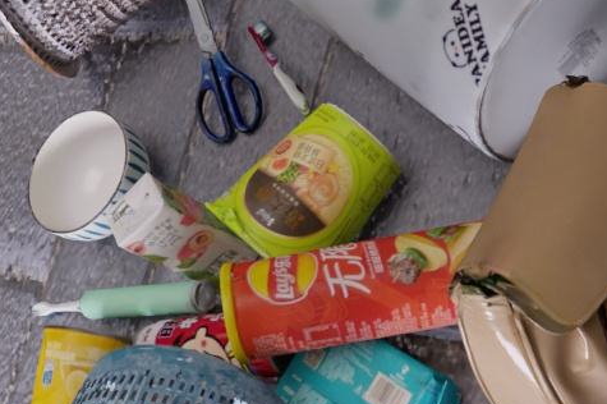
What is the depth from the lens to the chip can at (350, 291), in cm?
79.9
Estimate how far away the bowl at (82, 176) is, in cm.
104.7
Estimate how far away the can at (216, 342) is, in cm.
91.7
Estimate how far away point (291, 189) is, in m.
0.838
